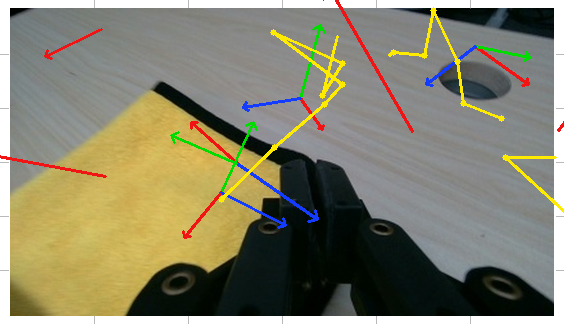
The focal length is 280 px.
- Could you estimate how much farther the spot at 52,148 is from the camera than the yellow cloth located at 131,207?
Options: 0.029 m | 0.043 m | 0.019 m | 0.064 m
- 0.043 m
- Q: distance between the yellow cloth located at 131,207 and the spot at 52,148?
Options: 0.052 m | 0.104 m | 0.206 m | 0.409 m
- 0.104 m
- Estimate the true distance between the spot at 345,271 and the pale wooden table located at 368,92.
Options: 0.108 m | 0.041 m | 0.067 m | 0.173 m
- 0.173 m
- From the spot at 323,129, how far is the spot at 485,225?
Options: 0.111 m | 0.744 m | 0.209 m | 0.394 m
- 0.111 m
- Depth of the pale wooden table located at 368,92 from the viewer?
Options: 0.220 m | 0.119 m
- 0.220 m
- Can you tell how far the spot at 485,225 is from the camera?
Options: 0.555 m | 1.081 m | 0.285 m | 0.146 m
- 0.146 m
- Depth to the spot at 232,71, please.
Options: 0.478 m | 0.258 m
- 0.258 m
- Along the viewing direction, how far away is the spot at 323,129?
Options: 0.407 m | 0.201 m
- 0.201 m
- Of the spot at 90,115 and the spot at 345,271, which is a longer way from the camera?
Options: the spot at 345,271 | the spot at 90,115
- the spot at 90,115
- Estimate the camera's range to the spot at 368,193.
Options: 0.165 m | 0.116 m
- 0.165 m
